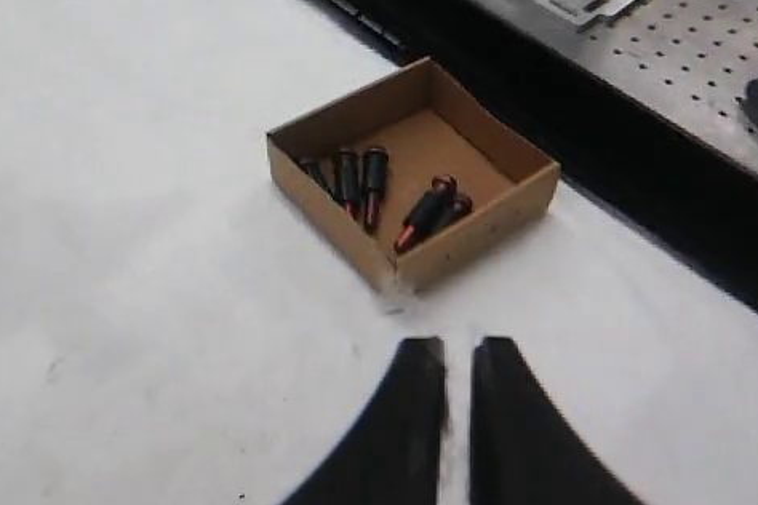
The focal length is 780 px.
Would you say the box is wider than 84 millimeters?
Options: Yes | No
Yes
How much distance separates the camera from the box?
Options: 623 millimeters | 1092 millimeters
623 millimeters
